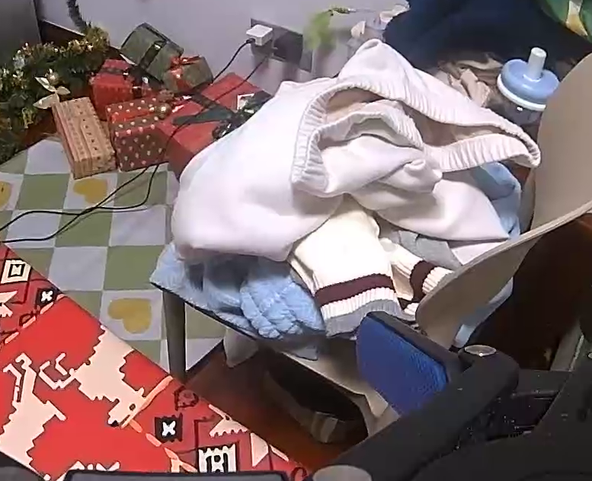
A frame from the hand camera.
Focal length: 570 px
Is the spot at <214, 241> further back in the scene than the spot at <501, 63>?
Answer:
No
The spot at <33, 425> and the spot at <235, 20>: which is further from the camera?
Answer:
The spot at <235, 20>
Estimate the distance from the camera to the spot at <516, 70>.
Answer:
0.99 metres
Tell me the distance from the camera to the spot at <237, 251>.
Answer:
0.71 metres
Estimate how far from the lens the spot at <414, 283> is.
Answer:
0.64 metres
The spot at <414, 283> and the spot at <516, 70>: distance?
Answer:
0.58 metres
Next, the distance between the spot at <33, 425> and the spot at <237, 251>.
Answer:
0.32 metres
